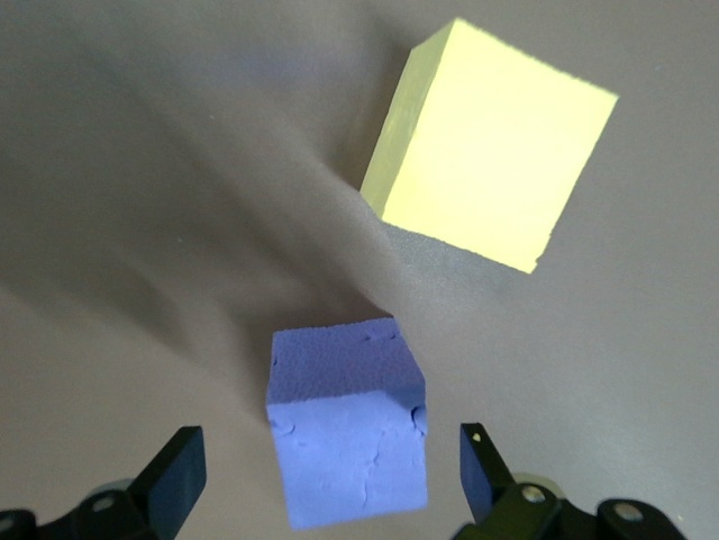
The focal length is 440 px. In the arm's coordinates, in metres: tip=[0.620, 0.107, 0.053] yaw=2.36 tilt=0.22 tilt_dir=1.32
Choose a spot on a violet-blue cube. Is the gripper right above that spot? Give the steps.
Violet-blue cube: at (349, 422)
Spot straight below the gripper: (333, 430)
Offset right in the picture ~ 0.006 m
Offset up in the picture ~ 0.004 m
Picture right, in the arm's axes = (cos(yaw), sin(yaw)) = (cos(2.36), sin(2.36)) = (-0.710, 0.704)
Picture up, in the arm's axes = (-sin(yaw), cos(yaw)) = (-0.704, -0.710)
Move = offset right * picture right + offset up * picture up = 0.006 * (-0.710, 0.704) + 0.004 * (-0.704, -0.710) = (-0.007, 0.001) m
Goal = tip + move = (0.620, 0.107) + (-0.007, 0.001) = (0.613, 0.108) m
Length of the move = sqrt((-0.007)**2 + 0.001**2) = 0.007 m
Lined up (within 0.02 m)? 0.007 < 0.02, so yes
